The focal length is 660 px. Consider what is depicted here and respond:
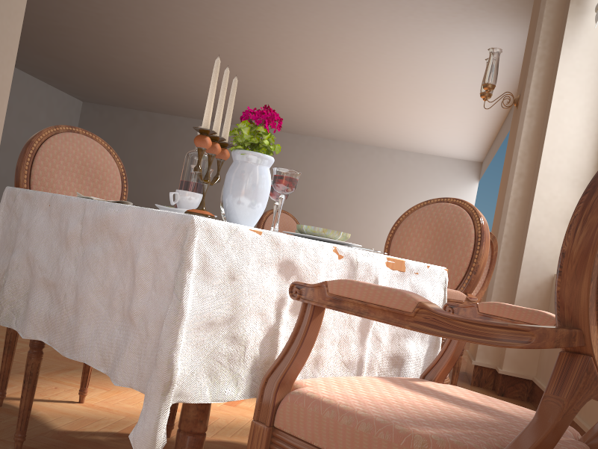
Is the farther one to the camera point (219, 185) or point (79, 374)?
point (219, 185)

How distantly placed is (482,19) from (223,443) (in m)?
7.73

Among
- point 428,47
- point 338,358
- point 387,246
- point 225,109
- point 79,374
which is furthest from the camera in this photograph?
point 225,109

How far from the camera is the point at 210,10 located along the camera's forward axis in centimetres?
1021

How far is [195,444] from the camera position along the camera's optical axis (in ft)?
5.09

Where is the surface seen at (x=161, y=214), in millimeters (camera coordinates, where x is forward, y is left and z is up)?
(1123, 232, 16)

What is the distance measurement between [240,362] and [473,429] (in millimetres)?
407

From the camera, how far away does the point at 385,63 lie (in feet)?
36.7

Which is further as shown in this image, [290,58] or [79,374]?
[290,58]

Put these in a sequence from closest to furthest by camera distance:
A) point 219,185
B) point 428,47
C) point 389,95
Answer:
point 428,47 < point 389,95 < point 219,185

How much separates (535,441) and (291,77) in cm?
1274

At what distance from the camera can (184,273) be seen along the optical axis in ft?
3.45

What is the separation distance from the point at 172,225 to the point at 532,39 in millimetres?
3986

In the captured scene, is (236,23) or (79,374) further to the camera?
(236,23)

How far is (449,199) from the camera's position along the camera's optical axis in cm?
229

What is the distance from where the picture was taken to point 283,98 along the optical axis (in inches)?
596

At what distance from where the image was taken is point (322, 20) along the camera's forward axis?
31.9 feet

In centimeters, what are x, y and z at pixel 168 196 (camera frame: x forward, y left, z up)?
(2005, 394, 83)

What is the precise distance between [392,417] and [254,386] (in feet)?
0.99

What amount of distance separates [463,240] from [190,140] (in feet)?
60.6

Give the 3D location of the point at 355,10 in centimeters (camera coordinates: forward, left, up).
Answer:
(911, -77, 289)

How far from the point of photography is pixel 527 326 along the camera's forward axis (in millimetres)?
845

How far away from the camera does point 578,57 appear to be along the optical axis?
13.5ft
